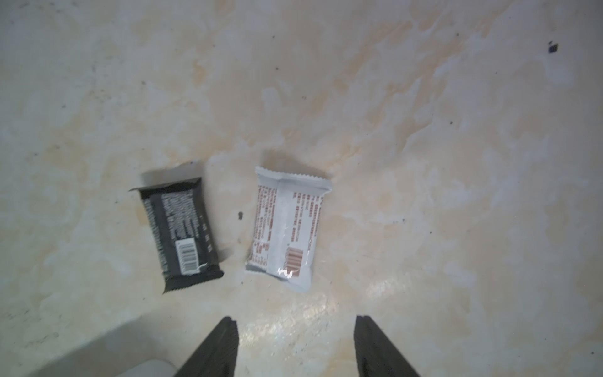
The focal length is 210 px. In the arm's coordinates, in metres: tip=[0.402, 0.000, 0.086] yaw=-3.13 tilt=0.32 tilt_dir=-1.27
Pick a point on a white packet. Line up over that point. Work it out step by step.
White packet: at (290, 194)
Going straight down, the gripper lands at: (306, 258)
Offset right in the picture ≈ -0.013 m
Offset up in the picture ≈ 0.043 m
Picture right, in the arm's axes = (cos(yaw), sin(yaw)) = (cos(-3.13), sin(-3.13)) = (-1.000, -0.012)
Picture up, in the arm's axes = (-sin(yaw), cos(yaw)) = (0.012, -1.000)
Move = offset right · picture right + offset up · picture up = -0.013 · (-1.000, -0.012) + 0.043 · (0.012, -1.000) = (0.014, -0.043) m
Goal = tip + move = (0.402, 0.000) + (0.014, -0.043) = (0.416, -0.043) m
Distance to move = √(0.014² + (-0.043)²) = 0.045 m
Lined up to begin with (within 0.02 m)? 0.045 ≥ 0.02, so no
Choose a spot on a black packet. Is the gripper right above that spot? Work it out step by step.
Black packet: at (174, 206)
Going straight down, the gripper lands at: (306, 258)
Offset right in the picture ≈ -0.097 m
Offset up in the picture ≈ 0.033 m
Picture right, in the arm's axes = (cos(yaw), sin(yaw)) = (cos(-3.13), sin(-3.13)) = (-1.000, -0.012)
Picture up, in the arm's axes = (-sin(yaw), cos(yaw)) = (0.012, -1.000)
Move = offset right · picture right + offset up · picture up = -0.097 · (-1.000, -0.012) + 0.033 · (0.012, -1.000) = (0.097, -0.032) m
Goal = tip + move = (0.402, 0.000) + (0.097, -0.032) = (0.499, -0.032) m
Distance to move = √(0.097² + (-0.032)²) = 0.102 m
Lined up (within 0.02 m)? 0.102 ≥ 0.02, so no
